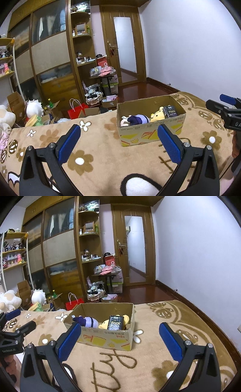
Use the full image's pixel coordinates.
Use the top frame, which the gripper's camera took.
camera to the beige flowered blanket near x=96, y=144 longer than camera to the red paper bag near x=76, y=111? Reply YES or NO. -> NO
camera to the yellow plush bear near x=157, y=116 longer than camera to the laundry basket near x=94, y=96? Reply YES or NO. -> NO
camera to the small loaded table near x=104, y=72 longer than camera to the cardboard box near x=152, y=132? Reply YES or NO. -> YES
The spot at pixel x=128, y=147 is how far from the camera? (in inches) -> 12.2 in
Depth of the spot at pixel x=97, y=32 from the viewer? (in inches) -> 59.7 in
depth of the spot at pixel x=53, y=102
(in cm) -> 128.4 cm
